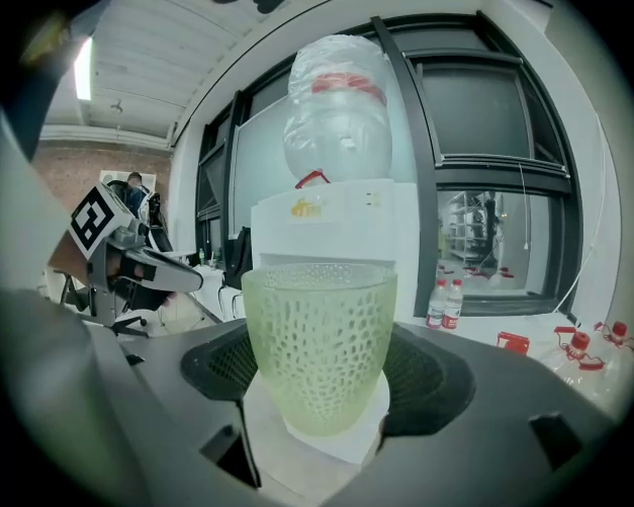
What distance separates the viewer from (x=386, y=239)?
0.596 ft

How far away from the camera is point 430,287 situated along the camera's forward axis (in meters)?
0.61

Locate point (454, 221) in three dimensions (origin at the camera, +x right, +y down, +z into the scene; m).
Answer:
(0.736, -0.168, 0.643)

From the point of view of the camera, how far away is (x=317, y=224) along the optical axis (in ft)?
0.74

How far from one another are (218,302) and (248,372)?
1320 mm

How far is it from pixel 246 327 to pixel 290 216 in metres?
0.20

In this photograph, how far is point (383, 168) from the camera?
27.1cm

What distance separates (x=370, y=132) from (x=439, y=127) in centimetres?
70.5

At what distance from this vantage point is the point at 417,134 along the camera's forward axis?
0.53 metres

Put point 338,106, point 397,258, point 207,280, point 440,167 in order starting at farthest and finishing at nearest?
point 207,280 → point 440,167 → point 338,106 → point 397,258

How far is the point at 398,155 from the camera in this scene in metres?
0.65

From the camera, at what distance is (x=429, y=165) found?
1.777 ft

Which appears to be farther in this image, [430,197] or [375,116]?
[430,197]

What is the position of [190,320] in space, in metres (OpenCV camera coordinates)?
(-1.232, 0.660, 1.195)

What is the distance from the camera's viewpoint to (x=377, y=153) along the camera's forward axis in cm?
24.9

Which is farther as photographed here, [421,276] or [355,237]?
[421,276]

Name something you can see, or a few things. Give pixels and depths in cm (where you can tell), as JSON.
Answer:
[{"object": "cup", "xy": [320, 337], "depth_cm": 5.1}, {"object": "water dispenser", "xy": [336, 221]}]

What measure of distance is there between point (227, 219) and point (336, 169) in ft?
5.06
